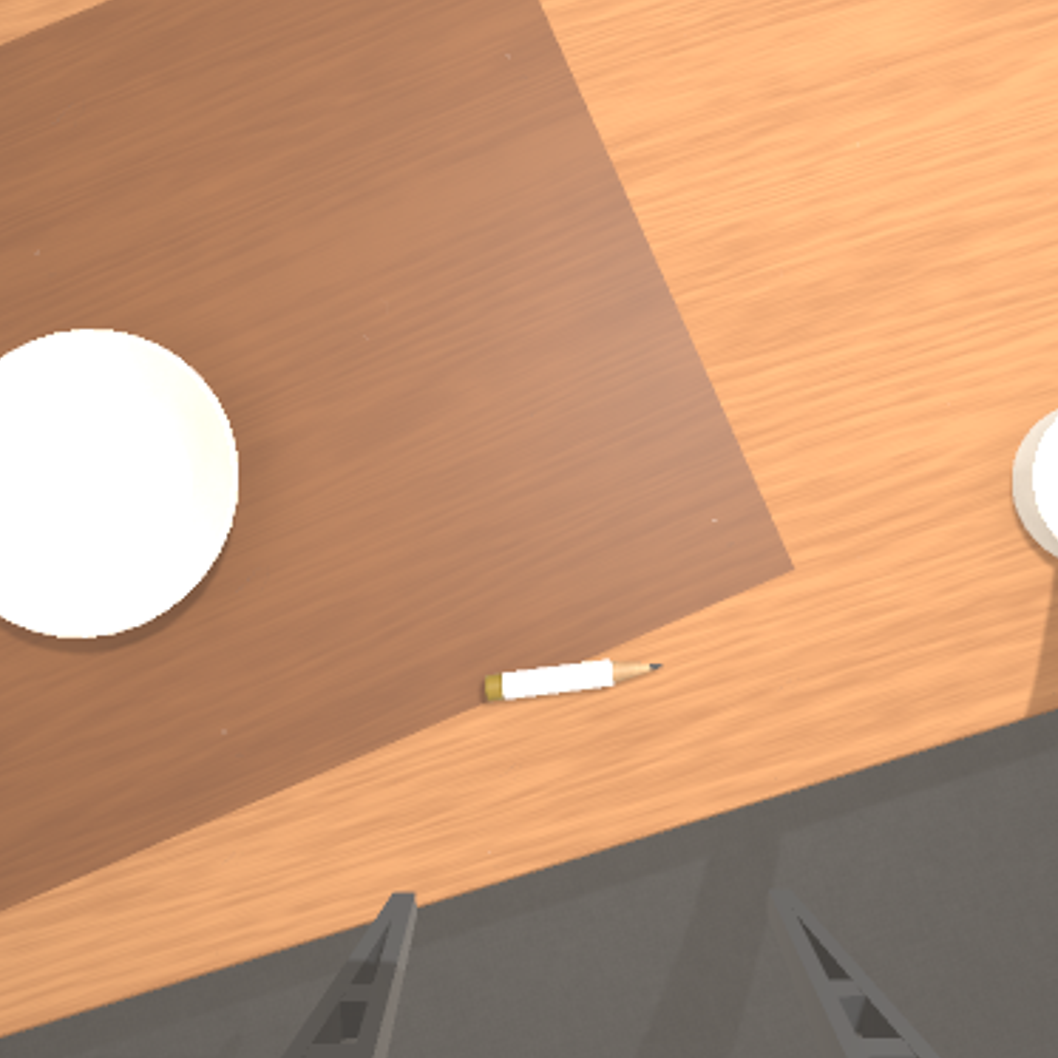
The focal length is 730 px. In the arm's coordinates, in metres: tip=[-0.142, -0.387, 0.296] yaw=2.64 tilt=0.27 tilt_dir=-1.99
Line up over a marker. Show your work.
Marker: pixel (563, 679)
Where the gripper would land: (571, 679)
Offset right in the picture ≈ -0.004 m
Offset up in the picture ≈ 0.000 m
Picture right, in the arm's axes = (cos(yaw), sin(yaw)) = (cos(2.64), sin(2.64)) = (-0.877, 0.481)
Picture up, in the arm's axes = (-sin(yaw), cos(yaw)) = (-0.481, -0.877)
Move = offset right × picture right + offset up × picture up = -0.004 × (-0.877, 0.481) + 0.000 × (-0.481, -0.877) = (0.004, -0.002) m
Goal = tip + move = (-0.142, -0.387) + (0.004, -0.002) = (-0.138, -0.389) m
Distance to move = √(0.004² + (-0.002)²) = 0.004 m
Lined up before the move (within 0.02 m)? 0.004 < 0.02, so yes
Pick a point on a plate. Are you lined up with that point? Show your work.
Plate: pixel (83, 483)
Where the gripper would land: (571, 679)
Offset right in the picture ≈ -0.262 m
Offset up in the picture ≈ 0.104 m
Picture right, in the arm's axes = (cos(yaw), sin(yaw)) = (cos(2.64), sin(2.64)) = (-0.877, 0.481)
Picture up, in the arm's axes = (-sin(yaw), cos(yaw)) = (-0.481, -0.877)
Move = offset right × picture right + offset up × picture up = -0.262 × (-0.877, 0.481) + 0.104 × (-0.481, -0.877) = (0.180, -0.217) m
Goal = tip + move = (-0.142, -0.387) + (0.180, -0.217) = (0.038, -0.604) m
Distance to move = √(0.180² + (-0.217)²) = 0.282 m
Lined up (within 0.02 m)? 0.282 ≥ 0.02, so no
